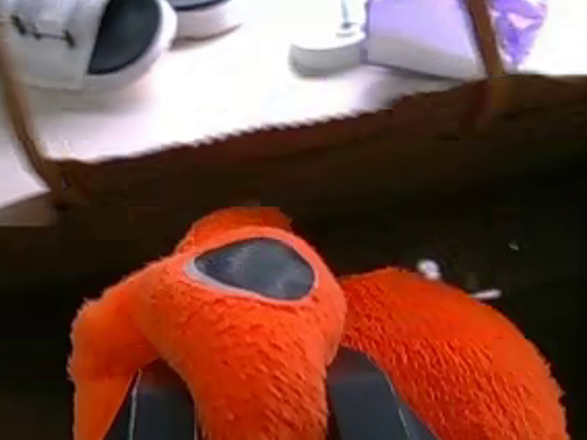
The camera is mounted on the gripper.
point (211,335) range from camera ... 3.1 inches.
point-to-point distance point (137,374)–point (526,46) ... 19.0 inches.
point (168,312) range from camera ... 3.3 inches.
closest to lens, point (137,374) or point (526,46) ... Point (137,374).
